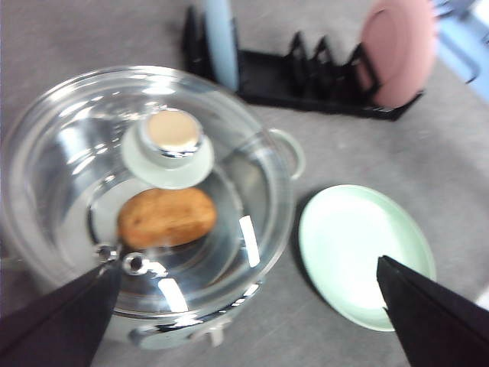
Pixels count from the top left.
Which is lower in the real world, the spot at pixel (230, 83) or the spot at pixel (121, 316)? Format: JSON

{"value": "spot at pixel (230, 83)"}

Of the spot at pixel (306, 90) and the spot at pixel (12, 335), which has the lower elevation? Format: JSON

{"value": "spot at pixel (306, 90)"}

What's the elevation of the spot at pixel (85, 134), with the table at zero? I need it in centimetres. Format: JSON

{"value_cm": 10.6}

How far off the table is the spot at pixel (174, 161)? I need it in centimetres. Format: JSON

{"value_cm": 18.7}

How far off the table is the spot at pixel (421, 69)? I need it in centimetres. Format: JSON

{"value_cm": 14.5}

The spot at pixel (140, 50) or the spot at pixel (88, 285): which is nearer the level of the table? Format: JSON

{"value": "spot at pixel (140, 50)"}

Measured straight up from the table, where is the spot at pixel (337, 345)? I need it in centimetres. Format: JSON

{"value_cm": 0.0}

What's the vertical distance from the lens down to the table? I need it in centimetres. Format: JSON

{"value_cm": 40.9}

